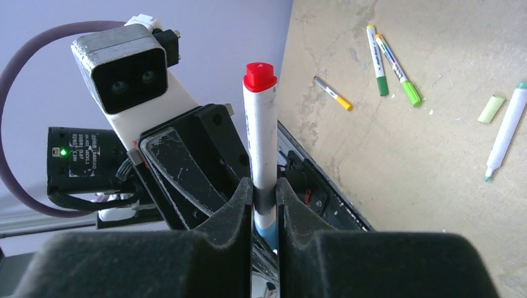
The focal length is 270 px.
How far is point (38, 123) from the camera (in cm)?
64.8
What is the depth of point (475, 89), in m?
0.314
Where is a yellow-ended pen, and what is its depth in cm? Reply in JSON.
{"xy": [339, 99], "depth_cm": 53.2}
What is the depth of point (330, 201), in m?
0.596
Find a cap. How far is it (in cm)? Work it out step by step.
Pixel: (260, 80)
Opposite edges: (243, 77), (276, 77)
Apparent span = 276 − 243 = 33 px
Actual span ≈ 1.2 cm
Distance from the camera = focal length × actual span ÷ apparent span = 270 × 1.2 ÷ 33 = 9.8 cm
